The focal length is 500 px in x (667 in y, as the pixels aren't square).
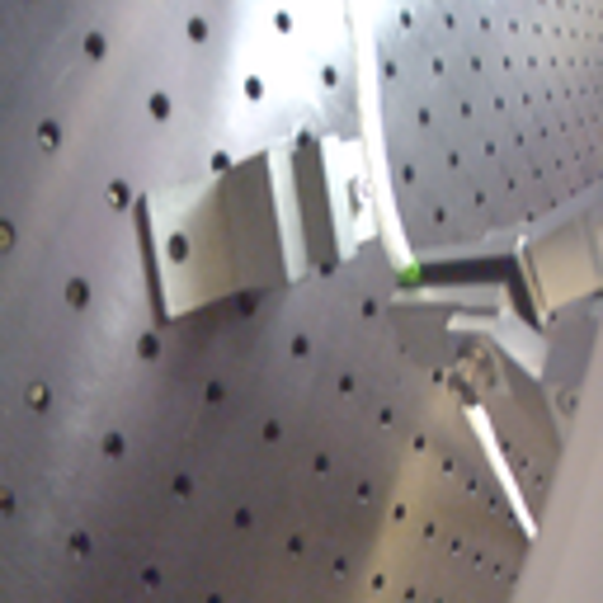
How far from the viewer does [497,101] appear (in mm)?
257

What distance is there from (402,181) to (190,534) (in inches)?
5.29

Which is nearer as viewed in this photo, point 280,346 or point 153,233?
point 153,233

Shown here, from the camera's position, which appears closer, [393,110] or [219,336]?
[219,336]

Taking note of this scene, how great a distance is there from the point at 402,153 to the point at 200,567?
0.147 m

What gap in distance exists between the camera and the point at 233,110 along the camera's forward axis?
15.7 cm

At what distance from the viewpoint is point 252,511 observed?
0.534 ft

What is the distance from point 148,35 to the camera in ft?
0.454

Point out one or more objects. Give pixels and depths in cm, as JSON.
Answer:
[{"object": "fixture", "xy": [252, 233], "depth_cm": 14.5}]

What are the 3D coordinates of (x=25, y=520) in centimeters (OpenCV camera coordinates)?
(-7.8, 4.5, 11.9)

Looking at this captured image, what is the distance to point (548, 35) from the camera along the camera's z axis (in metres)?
0.297

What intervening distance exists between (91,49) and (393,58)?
124mm

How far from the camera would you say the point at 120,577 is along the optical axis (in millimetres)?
135

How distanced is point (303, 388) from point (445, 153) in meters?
0.111

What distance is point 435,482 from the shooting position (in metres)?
0.221

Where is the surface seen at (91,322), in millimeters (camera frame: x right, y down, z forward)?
(-60, 4, 131)

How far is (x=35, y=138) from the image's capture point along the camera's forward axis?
0.120m

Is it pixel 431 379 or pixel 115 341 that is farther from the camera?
pixel 431 379
